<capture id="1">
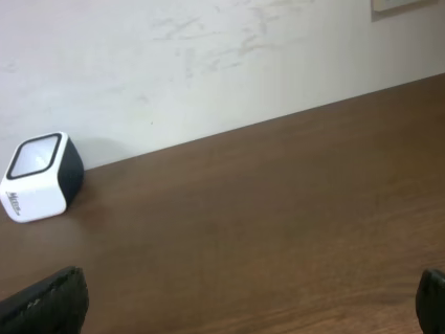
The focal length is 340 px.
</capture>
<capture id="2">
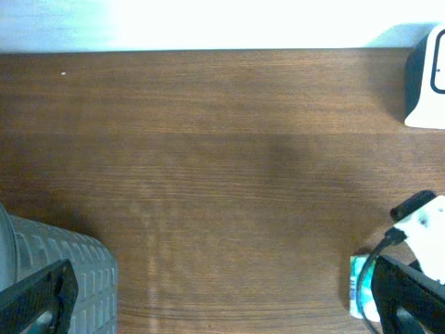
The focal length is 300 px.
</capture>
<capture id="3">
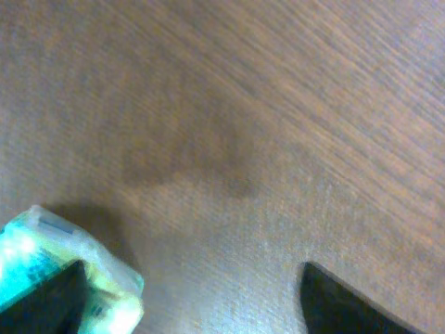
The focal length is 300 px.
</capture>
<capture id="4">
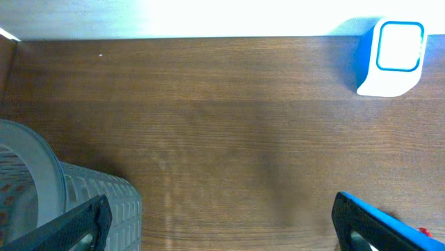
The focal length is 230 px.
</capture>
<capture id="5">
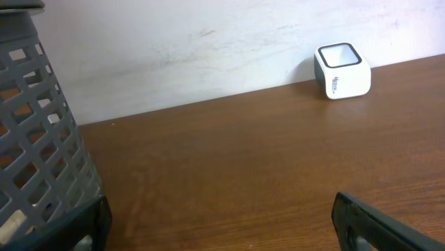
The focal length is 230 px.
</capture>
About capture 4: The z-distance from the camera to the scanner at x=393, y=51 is 15.7 inches.
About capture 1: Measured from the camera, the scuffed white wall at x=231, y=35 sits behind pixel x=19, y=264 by 4.4 inches.
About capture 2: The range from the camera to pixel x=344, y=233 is 16.8 inches.
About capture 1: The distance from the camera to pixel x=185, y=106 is 24.0 inches.
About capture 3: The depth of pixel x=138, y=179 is 4.7 inches.
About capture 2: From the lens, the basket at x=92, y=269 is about 13.3 inches away.
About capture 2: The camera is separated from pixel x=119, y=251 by 17.3 inches.
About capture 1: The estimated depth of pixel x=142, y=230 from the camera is 17.1 inches.
